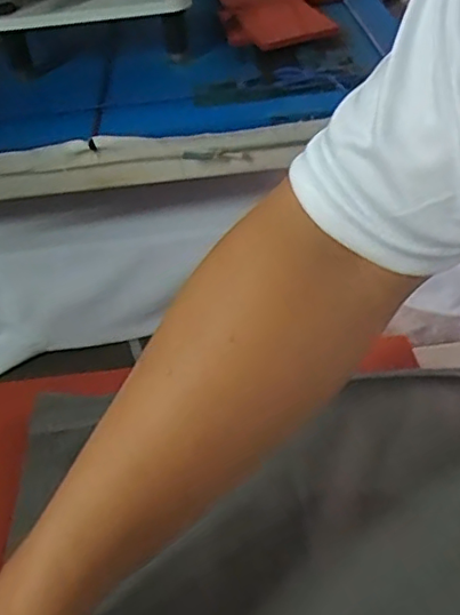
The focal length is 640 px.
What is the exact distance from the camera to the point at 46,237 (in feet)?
2.02

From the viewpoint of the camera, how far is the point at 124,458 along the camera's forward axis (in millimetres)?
293

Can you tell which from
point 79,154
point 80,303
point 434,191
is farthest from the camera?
point 80,303

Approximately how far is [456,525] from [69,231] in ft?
1.37

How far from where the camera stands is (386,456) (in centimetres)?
43.7

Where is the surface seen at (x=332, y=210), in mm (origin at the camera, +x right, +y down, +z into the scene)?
(46, -43, 287)

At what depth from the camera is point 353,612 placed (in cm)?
36.8

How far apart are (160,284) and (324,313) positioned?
337mm

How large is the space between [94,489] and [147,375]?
0.05m

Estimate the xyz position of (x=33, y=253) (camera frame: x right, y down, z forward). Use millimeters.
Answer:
(-188, -52, 606)

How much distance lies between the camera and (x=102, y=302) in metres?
0.62

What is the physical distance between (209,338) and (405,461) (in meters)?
0.20

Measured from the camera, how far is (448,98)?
9.71 inches

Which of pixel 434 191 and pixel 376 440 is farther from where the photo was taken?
pixel 376 440

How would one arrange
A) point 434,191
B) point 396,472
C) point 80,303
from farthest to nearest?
point 80,303 → point 396,472 → point 434,191

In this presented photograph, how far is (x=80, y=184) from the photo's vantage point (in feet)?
1.78

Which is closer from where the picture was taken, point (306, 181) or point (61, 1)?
point (306, 181)

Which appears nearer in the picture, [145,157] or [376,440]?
[376,440]

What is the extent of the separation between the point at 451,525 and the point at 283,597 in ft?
0.35

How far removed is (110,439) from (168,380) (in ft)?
0.13

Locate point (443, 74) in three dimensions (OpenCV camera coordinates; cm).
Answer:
(8.3, -9.0, 24.6)

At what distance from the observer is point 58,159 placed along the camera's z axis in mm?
519

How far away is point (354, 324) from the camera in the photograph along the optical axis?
0.32 metres
